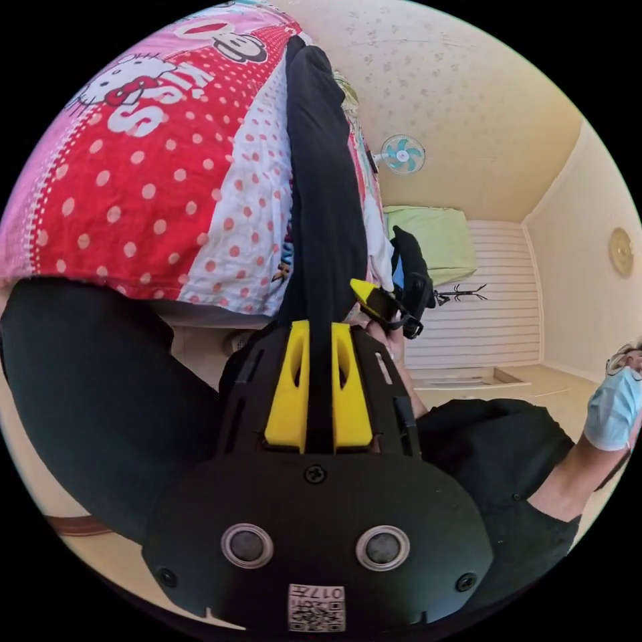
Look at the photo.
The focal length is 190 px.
**distance camera point [414, 477]
Measure in cm. No need to be exact. Format: JSON**
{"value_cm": 4}

**Is it more than 100 centimeters from the camera to point [485, 321]? Format: JSON**
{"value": true}

**Are the camera and point [173, 269] separated by more than 20 centimeters? Format: JSON**
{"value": false}

**Can you estimate how far point [414, 477] is from point [485, 321]? Measure in cm. No need to be exact. Format: JSON**
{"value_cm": 293}

